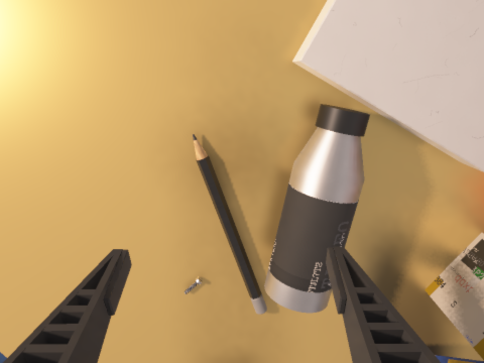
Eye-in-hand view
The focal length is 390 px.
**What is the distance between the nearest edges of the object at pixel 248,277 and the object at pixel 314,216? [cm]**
1 centimeter

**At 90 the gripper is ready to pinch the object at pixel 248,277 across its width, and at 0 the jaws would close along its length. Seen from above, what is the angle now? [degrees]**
72°

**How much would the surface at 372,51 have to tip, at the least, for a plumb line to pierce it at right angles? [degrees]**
0°

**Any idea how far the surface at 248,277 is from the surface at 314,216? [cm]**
8 centimeters

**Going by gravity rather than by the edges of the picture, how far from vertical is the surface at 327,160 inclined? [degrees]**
60°

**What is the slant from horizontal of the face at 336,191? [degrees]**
3°

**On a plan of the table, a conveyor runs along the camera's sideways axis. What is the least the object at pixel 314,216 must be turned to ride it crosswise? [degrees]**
13°

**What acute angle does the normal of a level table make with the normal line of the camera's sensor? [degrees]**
16°

